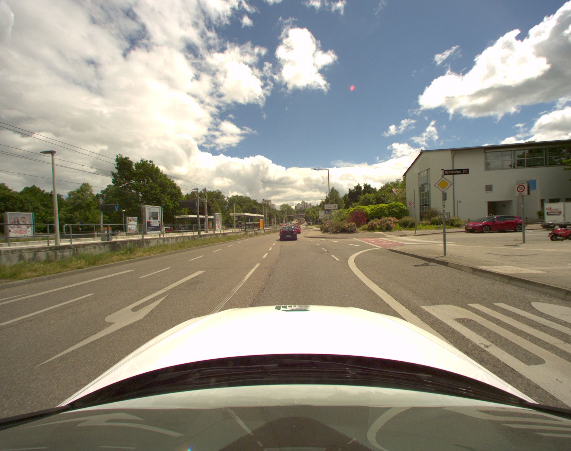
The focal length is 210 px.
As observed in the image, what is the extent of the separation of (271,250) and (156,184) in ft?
113

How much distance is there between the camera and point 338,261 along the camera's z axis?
8.77 m

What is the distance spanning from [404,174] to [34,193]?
293ft

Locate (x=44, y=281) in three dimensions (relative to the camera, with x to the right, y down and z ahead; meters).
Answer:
(-7.04, 1.61, 6.14)

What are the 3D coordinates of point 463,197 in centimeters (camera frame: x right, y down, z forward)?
(2494, -383, 3061)

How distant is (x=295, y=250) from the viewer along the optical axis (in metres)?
12.6

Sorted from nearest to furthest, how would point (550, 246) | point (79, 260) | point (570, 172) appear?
point (79, 260), point (550, 246), point (570, 172)

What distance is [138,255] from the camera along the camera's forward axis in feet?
33.9

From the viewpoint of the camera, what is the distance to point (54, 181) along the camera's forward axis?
9117mm

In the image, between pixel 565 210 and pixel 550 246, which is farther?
pixel 565 210

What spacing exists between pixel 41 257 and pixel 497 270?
1532cm

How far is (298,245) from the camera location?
51.1ft

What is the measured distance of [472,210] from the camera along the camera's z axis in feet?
100

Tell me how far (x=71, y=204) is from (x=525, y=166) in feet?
300

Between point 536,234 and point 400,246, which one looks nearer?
point 400,246

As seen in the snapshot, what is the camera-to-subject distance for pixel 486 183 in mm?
30175

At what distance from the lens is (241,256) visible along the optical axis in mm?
10581

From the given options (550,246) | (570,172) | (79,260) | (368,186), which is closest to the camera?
(79,260)

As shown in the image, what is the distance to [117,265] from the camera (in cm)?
843

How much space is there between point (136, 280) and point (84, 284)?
117cm

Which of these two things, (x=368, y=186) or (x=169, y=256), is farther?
(x=368, y=186)

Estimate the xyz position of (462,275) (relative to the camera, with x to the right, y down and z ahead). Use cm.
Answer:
(459, 134, 566)

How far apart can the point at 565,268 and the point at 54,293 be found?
1226 centimetres
